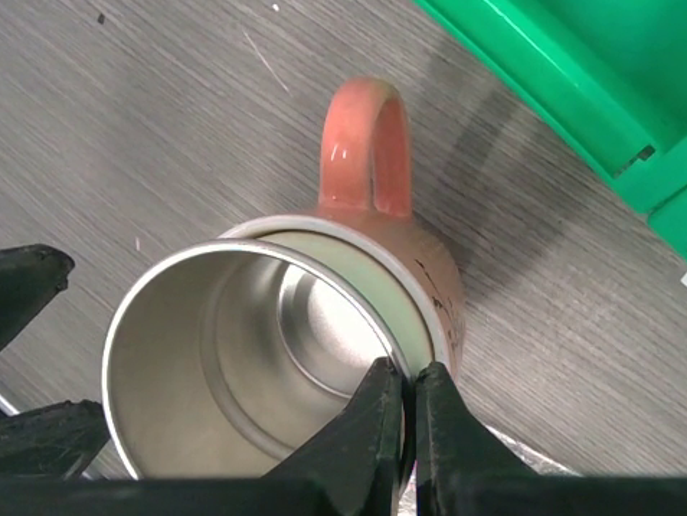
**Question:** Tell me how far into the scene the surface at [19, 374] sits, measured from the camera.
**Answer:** 43.8 centimetres.

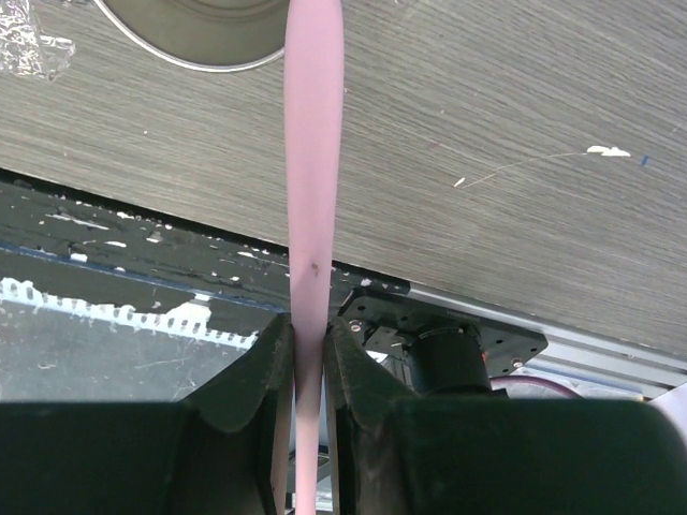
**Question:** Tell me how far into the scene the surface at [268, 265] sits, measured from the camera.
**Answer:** 34.9 centimetres.

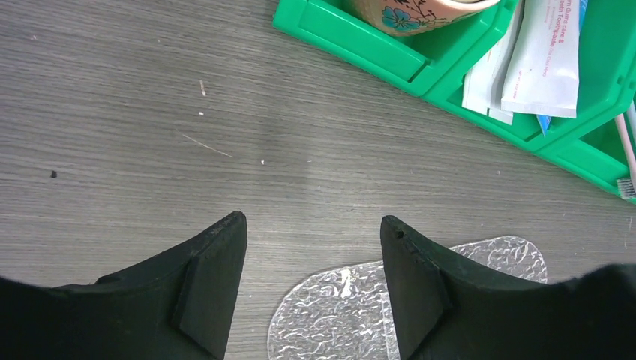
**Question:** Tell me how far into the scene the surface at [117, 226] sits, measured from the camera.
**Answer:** 22.5 centimetres.

